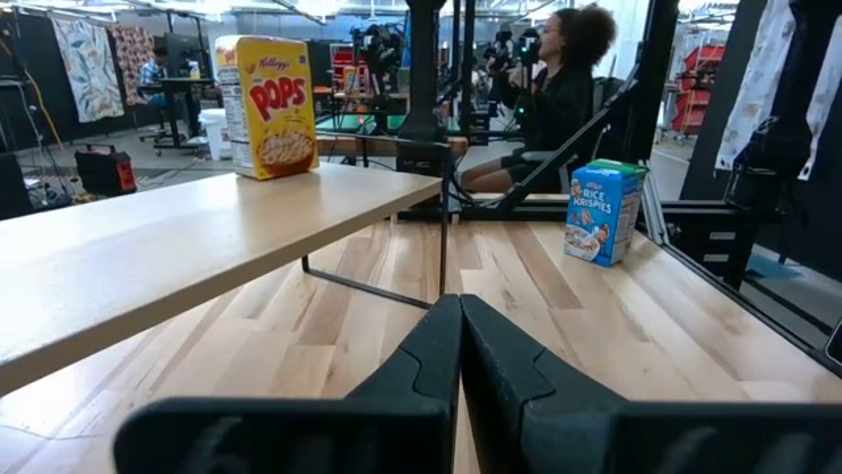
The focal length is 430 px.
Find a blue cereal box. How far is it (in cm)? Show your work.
Position in the image: (607, 183)
Edges: (569, 205), (634, 218)
Size in pixels = sqrt((634 - 569)^2 + (218 - 205)^2) = 66 px
Physical size: about 8.9 cm
Distance from the camera = focal length * physical size / size in pixels = 430 * 8.9 / 66 = 58.0 cm
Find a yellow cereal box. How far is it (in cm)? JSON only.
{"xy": [261, 63], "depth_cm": 37.0}
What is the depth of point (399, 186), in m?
0.385
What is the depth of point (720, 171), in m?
3.307
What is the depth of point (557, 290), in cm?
52.2
